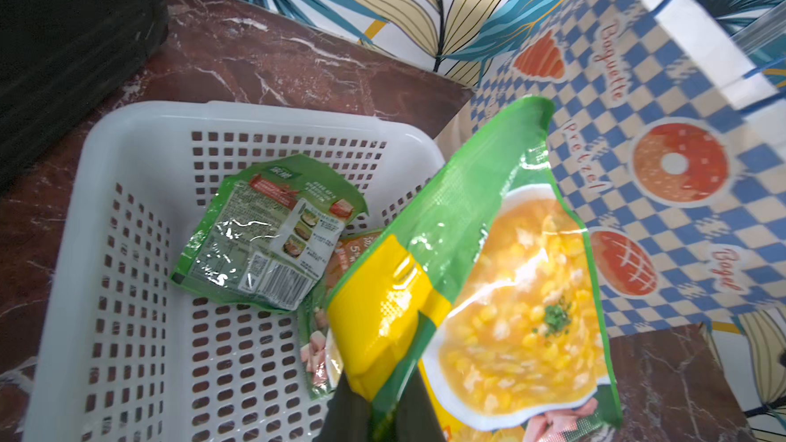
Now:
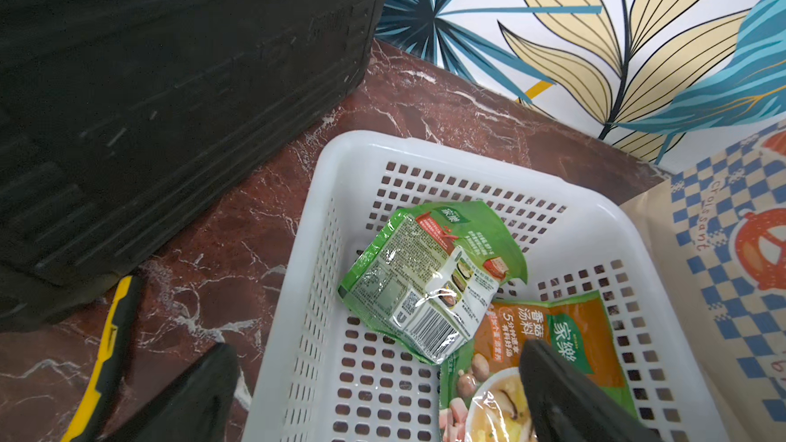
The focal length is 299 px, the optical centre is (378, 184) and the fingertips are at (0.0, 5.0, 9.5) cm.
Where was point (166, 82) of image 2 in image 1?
out of view
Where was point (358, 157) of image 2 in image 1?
[150, 133]
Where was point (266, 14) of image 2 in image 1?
out of view
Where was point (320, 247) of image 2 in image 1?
[109, 246]
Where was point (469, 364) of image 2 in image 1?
[322, 299]
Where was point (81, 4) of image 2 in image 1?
out of view
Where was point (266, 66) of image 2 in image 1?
out of view
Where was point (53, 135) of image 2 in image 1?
out of view
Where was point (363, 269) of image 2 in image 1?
[197, 248]
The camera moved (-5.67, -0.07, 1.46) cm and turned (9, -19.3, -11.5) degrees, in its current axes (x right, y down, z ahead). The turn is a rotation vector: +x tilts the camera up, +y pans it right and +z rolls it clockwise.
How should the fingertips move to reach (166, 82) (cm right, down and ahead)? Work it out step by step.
Match in image 1: out of view, so can't triangulate
Depth by eye ≈ 15.6 cm
Right of the camera ≈ -11.1 cm
Down from the camera ≈ -5.0 cm
From the fingertips = (right, down, depth) − fingertips = (-11.1, -5.0, 15.6) − (0.0, 5.0, 9.5) = (-11.1, -10.0, 6.1) cm
Would closing now pinch that exact spot? no
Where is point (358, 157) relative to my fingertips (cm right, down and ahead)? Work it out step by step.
Match in image 1: (150, 133)
Lens distortion: small
Without the rotation = (150, 133) rotated by (-9, 19.3, 11.5) degrees = (290, 157)
Shift in x = 290 − 358 = -68 px
Pixels from centre = 290 − 378 = -88 px
Depth = (focal length × move right − pixels from centre × move ahead) ÷ shift = (299 × (-5.67) − (-88) × 1.46) ÷ (-68) = (-1695.33 − (-128.48)) ÷ (-68) = -1566.85 ÷ (-68) = 23.0 cm
Right of the camera = (x − centre x) × depth ÷ focal length = (358 − 378) × 23.0 ÷ 299 = -1.5 cm
Down from the camera = (y − centre y) × depth ÷ focal length = (157 − 184) × 23.0 ÷ 299 = -2.1 cm
From the fingertips = (right, down, depth) − fingertips = (-1.5, -2.1, 23.0) − (0.0, 5.0, 9.5) = (-1.5, -7.1, 13.5) cm
Would closing now pinch that exact spot? no
